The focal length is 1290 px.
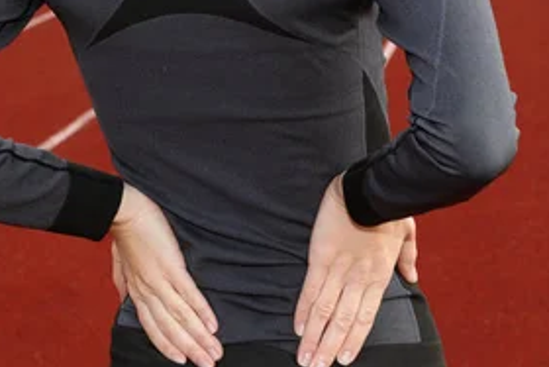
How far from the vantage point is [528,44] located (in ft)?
31.6

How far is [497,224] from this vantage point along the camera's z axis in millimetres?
5967

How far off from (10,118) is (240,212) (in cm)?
651

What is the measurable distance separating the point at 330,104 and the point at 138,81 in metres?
0.19

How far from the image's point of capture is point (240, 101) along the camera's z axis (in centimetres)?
125

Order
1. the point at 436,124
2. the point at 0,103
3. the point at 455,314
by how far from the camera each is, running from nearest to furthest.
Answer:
the point at 436,124, the point at 455,314, the point at 0,103

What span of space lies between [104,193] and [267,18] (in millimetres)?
286

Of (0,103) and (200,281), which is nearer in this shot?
(200,281)

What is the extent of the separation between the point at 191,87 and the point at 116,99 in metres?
0.10

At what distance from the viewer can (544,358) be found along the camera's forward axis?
15.2ft

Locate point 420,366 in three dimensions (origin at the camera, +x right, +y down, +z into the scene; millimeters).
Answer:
(150, 187, 1333)

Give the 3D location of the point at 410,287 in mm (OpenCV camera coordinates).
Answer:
(147, 112, 1394)

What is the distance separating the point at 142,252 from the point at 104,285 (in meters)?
4.02

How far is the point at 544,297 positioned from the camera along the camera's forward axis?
5147mm

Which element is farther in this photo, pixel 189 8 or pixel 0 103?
pixel 0 103

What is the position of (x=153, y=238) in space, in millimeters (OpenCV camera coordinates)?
(-125, 57, 1351)

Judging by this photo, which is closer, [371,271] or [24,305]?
[371,271]

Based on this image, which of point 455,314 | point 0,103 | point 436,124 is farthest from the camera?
point 0,103

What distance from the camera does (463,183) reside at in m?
1.23

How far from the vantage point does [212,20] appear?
1.21m

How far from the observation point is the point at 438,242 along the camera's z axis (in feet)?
19.0

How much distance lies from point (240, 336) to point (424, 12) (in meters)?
0.39

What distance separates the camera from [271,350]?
1.31 metres
